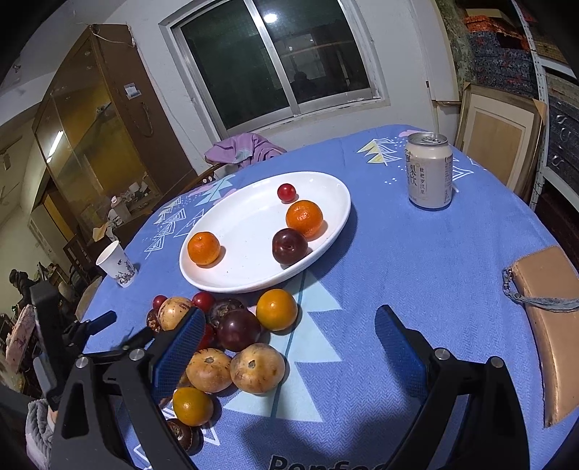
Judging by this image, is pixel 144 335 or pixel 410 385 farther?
pixel 144 335

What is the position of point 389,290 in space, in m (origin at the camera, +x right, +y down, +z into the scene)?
(0.093, 0.041, 0.194)

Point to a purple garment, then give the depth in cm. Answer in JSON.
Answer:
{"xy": [246, 148], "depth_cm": 105.6}

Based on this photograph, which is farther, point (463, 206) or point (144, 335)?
point (463, 206)

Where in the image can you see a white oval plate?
[232, 282]

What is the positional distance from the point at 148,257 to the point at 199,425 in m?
0.42

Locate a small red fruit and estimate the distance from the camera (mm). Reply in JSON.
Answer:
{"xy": [287, 192], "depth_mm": 351}

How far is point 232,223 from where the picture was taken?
380mm

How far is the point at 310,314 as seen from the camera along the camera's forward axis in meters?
0.21

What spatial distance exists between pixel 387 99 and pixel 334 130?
15.92 inches

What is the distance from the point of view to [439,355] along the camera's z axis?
63 mm

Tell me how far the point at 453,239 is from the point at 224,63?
162.9cm

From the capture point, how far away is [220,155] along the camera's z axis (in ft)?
3.67

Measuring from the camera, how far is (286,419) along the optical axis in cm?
13.5

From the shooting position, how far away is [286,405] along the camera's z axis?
144mm

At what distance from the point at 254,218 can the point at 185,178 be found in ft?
4.08

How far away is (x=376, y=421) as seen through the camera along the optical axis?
113 mm

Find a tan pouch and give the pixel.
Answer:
(550, 307)

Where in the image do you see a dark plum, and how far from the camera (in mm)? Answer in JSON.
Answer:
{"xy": [290, 246], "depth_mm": 229}

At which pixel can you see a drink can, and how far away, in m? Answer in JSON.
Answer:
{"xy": [430, 170], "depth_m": 0.213}

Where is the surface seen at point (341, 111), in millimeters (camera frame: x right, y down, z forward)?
(301, -817, 1142)

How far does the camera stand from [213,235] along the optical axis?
0.985 feet

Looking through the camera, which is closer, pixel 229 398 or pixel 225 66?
pixel 229 398
